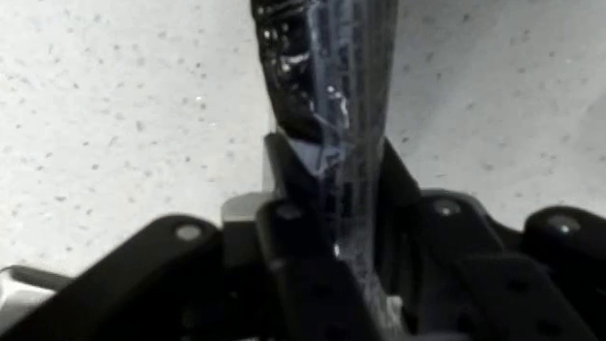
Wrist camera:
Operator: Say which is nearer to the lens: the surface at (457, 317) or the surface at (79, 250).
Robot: The surface at (457, 317)
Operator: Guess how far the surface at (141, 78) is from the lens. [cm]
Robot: 24.9 cm
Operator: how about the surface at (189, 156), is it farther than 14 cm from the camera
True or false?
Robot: True
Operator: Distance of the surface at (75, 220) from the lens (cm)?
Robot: 27.5 cm
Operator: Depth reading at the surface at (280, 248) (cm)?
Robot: 11.5 cm
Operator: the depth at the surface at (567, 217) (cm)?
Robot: 13.5 cm
